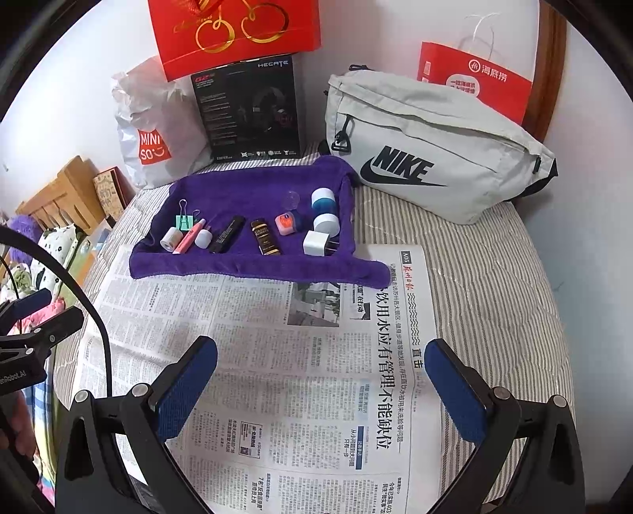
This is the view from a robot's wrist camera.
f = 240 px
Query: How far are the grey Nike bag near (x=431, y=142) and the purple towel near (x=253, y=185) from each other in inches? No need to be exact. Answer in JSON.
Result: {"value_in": 12}
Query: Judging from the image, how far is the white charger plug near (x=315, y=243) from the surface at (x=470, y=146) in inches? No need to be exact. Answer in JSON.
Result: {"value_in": 11}
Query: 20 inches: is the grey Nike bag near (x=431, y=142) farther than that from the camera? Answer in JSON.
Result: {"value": false}
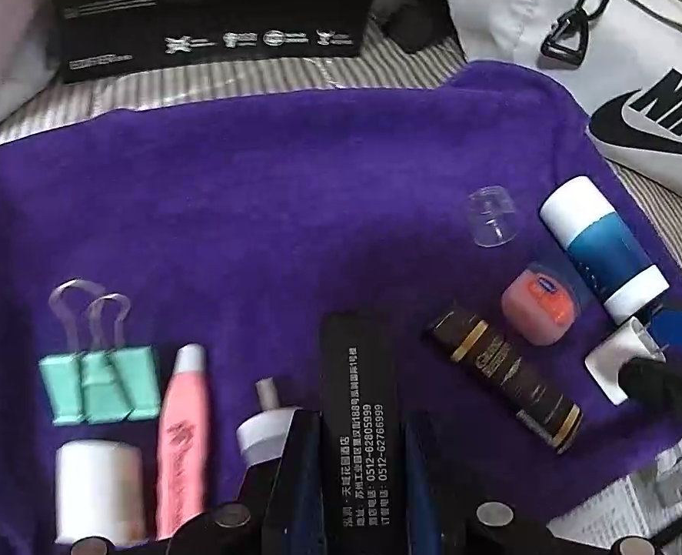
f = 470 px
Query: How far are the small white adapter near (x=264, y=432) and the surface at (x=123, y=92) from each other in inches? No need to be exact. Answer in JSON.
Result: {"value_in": 9}
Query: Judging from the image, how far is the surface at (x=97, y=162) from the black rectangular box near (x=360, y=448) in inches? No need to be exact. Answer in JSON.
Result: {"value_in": 7}
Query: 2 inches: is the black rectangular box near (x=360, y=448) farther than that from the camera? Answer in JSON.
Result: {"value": true}
